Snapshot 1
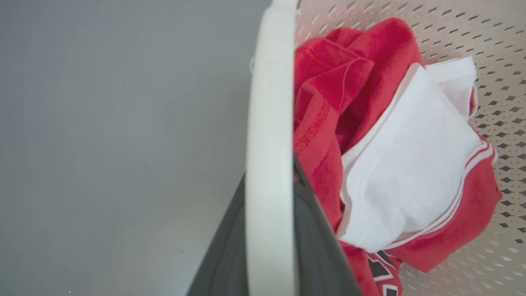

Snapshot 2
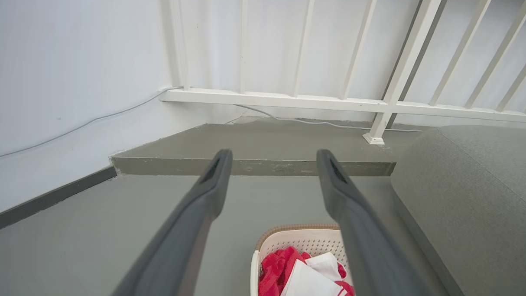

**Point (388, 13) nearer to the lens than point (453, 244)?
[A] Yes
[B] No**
B

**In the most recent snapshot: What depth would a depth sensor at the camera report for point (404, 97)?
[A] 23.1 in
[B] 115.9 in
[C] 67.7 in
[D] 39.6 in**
D

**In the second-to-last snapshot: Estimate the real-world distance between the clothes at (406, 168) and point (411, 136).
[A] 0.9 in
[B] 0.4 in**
A

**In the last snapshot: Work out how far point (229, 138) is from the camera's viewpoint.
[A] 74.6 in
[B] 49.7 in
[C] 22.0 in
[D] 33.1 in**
D

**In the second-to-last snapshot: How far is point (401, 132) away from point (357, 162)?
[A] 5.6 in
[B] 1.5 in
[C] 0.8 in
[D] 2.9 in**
B

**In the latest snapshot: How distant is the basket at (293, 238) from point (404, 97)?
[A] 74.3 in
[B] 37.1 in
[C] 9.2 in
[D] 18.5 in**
B

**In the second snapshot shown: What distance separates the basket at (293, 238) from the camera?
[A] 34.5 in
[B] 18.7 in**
B

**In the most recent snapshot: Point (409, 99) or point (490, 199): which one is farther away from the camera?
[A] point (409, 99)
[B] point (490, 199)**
A

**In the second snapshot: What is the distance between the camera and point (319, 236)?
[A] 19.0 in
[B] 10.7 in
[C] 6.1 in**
A

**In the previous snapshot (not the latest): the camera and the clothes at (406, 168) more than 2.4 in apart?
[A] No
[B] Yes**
B

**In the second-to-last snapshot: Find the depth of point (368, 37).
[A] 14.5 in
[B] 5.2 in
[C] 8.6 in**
B

